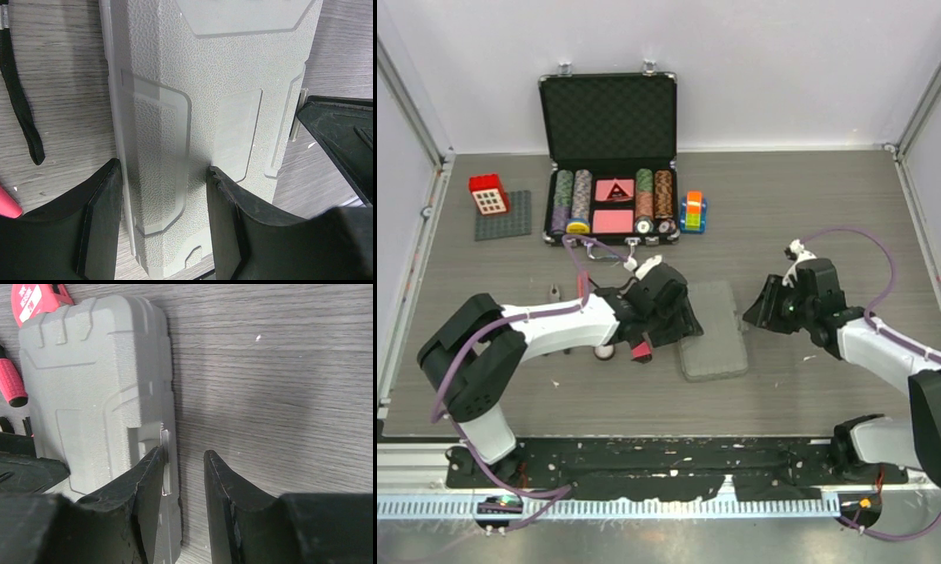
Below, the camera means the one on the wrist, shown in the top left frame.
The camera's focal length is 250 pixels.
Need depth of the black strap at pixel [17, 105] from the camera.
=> That's 4.5in.
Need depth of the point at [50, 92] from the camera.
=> That's 4.9in.
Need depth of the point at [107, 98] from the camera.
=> That's 5.7in.
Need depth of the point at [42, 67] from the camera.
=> That's 4.6in.
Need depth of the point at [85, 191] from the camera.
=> That's 3.7in.
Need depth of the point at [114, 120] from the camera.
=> That's 5.1in.
